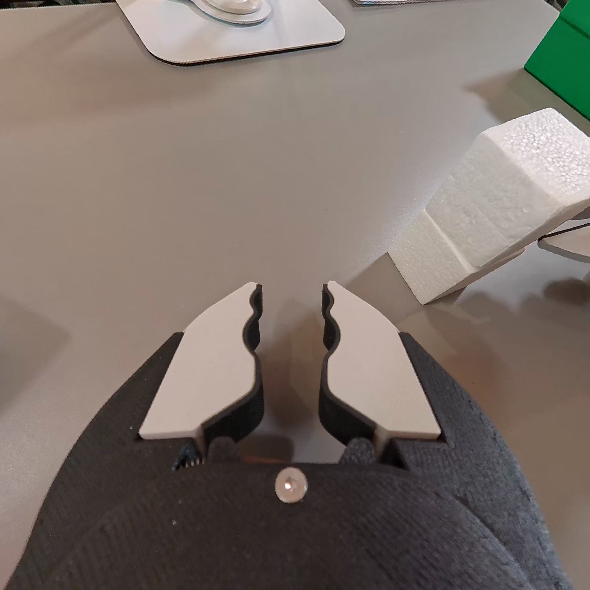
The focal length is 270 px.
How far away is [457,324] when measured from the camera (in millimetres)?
191

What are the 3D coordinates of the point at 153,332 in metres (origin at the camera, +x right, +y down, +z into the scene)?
(-0.082, 0.023, 0.155)

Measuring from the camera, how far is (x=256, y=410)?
0.238ft

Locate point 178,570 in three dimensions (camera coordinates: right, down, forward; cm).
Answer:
(-1.8, 4.2, 3.9)

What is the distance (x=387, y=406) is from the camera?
6.7 cm

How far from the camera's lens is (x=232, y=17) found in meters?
0.287

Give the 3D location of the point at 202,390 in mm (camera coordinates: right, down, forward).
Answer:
(-25, 26, 72)

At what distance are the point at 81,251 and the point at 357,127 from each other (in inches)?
9.98

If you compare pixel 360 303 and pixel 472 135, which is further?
pixel 472 135

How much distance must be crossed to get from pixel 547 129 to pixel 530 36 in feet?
1.631

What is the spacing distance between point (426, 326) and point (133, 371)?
18.7cm

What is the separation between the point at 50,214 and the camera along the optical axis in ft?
0.571

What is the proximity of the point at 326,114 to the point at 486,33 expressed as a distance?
34.6cm

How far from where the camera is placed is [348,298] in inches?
4.38

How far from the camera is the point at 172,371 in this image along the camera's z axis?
0.253 ft

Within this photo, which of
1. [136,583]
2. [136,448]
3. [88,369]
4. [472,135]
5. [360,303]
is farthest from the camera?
[472,135]

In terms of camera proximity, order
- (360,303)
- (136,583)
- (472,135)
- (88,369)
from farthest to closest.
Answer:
(472,135) → (88,369) → (360,303) → (136,583)

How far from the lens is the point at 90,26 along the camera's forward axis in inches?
10.09

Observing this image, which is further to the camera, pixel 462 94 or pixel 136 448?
pixel 462 94

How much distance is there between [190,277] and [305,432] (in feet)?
0.385

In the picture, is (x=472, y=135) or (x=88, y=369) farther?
(x=472, y=135)

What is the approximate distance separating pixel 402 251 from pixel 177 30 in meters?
0.308

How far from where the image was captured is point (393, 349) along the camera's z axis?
0.279ft
